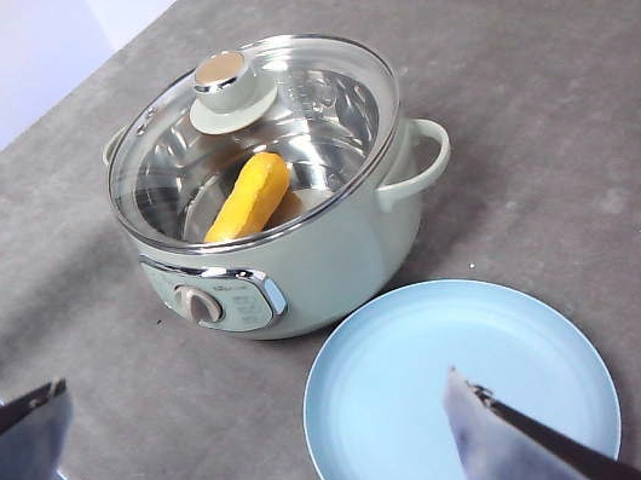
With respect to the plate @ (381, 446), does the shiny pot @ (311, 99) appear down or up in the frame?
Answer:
up
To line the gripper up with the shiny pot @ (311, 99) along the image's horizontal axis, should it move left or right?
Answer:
right
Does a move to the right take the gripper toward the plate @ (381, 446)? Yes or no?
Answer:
yes
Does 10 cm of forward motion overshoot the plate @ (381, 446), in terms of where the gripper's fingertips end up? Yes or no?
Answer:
no
